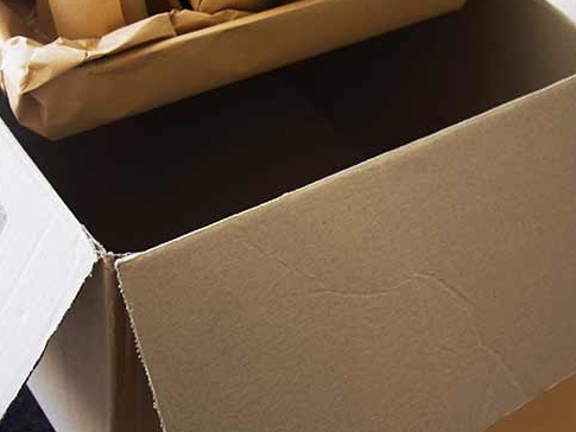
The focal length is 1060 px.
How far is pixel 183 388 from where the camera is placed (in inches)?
22.0

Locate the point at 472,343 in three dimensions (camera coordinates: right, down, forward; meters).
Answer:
(0.11, 0.08, 0.65)

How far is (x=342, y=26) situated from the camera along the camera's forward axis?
691 millimetres

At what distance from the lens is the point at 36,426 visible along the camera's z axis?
82 cm

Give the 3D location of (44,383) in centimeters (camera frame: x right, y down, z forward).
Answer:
(-17, 12, 75)

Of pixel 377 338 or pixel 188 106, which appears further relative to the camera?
pixel 188 106

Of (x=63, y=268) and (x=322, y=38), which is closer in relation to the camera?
(x=63, y=268)

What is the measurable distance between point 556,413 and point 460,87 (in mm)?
302

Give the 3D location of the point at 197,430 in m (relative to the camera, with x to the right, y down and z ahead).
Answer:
(-0.05, 0.11, 0.56)

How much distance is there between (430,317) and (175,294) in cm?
17

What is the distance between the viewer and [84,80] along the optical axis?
60cm

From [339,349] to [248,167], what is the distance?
36cm

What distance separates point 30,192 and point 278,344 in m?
0.16

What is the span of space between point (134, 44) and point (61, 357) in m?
0.21

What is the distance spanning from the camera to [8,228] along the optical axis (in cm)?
57

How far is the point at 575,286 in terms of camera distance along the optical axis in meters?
0.70

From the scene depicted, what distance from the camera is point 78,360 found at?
2.08ft

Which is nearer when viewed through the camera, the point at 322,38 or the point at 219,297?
the point at 219,297

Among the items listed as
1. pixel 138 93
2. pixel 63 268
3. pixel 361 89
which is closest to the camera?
pixel 63 268

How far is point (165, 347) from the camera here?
21.6 inches

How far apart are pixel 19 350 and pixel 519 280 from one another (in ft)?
1.02

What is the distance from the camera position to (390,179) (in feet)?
1.99

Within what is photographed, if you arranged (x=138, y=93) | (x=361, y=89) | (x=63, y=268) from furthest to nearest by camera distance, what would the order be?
(x=361, y=89), (x=138, y=93), (x=63, y=268)
